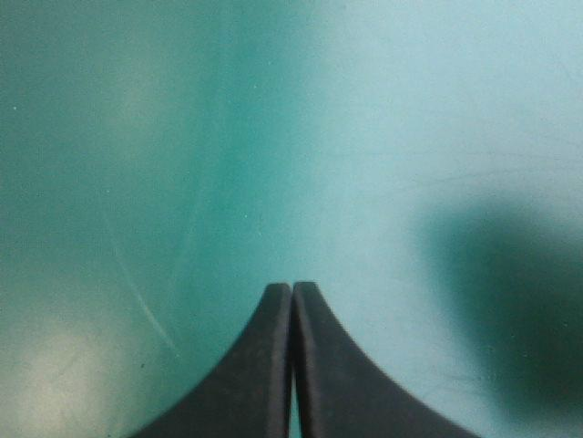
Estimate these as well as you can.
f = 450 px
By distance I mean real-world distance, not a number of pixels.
Distance from the spot at (456, 50) to the spot at (414, 253)? No need to be exact. Write numbers in words. Answer: Fourteen centimetres.
How far away from the viewer does the spot at (414, 253) sit? No need to be exact. Write numbers in words. Answer: Twenty-four centimetres.
Please report the distance between the lens and the spot at (141, 92). No need to be exact. Write numbers in words. Answer: Twenty-six centimetres.
